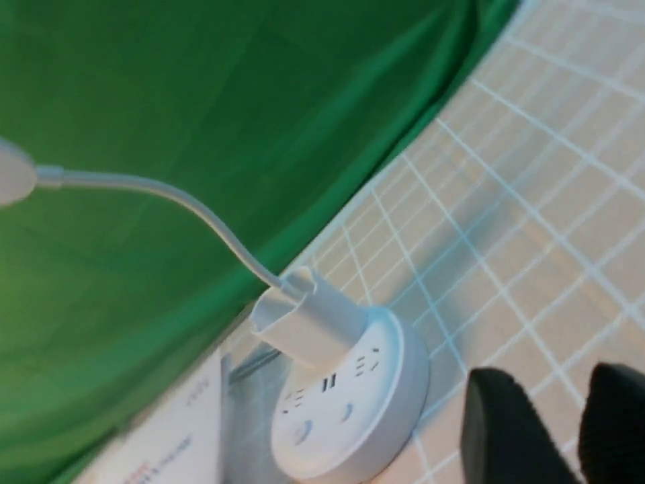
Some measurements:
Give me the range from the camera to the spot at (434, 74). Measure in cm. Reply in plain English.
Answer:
The spot at (434, 74) is at a depth of 60.9 cm.
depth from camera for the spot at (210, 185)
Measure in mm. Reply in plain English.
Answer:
The distance from the camera to the spot at (210, 185) is 639 mm.
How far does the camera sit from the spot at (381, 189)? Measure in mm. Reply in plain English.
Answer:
In this image, the depth of the spot at (381, 189) is roughly 618 mm.
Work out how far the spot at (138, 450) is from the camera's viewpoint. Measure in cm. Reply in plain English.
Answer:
The spot at (138, 450) lies at roughly 59.1 cm from the camera.
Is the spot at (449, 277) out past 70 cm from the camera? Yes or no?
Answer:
no
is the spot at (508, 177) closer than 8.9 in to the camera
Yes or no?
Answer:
no
